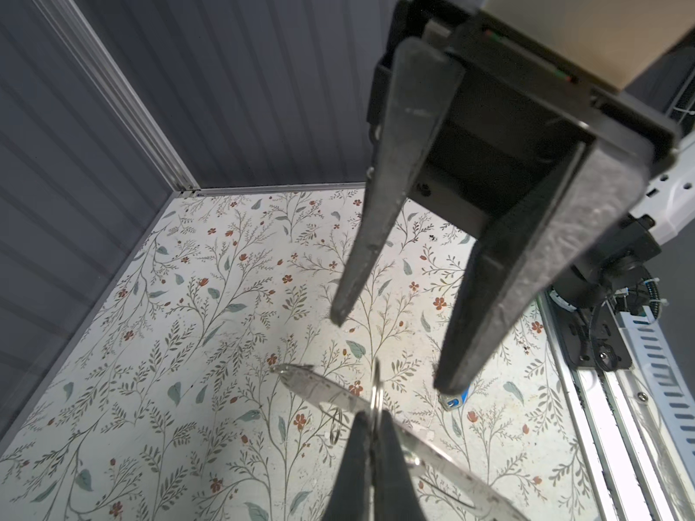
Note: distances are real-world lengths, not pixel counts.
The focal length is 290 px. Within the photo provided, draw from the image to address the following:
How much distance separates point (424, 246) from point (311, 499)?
0.353 meters

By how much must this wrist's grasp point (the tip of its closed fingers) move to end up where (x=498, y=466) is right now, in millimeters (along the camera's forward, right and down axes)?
(204, 155, 154)

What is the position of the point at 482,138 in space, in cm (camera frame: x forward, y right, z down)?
(9.7, 4.7, -3.9)

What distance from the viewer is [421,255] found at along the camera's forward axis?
18.75 inches

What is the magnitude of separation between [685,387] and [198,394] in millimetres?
594

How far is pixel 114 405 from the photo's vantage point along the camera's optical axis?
1.396ft

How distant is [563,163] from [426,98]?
0.148ft

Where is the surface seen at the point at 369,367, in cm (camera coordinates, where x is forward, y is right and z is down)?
(38.6, 3.1, 13.3)

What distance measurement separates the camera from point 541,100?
0.261 feet

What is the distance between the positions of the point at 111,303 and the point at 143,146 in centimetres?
32.5

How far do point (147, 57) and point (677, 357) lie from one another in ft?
2.957

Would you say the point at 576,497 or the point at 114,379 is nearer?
the point at 576,497

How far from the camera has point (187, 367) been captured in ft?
1.435

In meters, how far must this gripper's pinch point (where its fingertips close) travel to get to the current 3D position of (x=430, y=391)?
0.296

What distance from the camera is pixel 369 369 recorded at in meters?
0.385

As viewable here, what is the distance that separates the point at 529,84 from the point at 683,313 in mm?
479

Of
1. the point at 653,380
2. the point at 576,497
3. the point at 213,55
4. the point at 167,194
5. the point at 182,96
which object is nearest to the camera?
the point at 576,497

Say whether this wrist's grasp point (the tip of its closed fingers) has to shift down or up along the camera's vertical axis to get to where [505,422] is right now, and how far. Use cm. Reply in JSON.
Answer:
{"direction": "down", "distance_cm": 12.2}

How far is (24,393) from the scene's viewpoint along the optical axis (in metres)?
0.465

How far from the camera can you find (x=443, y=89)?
83mm

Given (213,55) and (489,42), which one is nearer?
(489,42)

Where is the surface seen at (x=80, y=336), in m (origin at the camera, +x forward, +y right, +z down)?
(0.523, -0.438, 0.118)

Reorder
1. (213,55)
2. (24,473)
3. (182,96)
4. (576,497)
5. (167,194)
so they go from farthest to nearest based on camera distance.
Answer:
1. (167,194)
2. (182,96)
3. (213,55)
4. (24,473)
5. (576,497)

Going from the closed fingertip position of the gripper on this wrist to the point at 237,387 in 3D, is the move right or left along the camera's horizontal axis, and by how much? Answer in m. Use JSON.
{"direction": "left", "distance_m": 0.152}

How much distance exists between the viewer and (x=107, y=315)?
0.521 metres

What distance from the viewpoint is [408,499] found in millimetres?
61

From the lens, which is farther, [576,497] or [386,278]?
[386,278]
